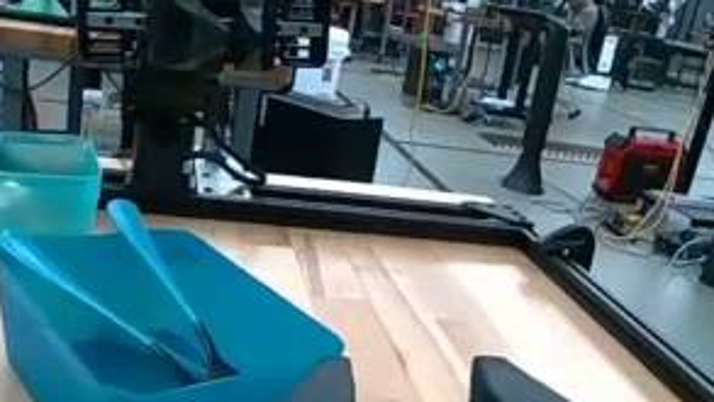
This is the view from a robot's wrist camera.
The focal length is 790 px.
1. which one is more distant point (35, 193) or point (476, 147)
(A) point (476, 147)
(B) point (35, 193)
A
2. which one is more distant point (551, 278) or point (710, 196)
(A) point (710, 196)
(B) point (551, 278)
A
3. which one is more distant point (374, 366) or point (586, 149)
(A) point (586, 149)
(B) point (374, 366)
A
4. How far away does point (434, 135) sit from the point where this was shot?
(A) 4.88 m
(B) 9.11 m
A
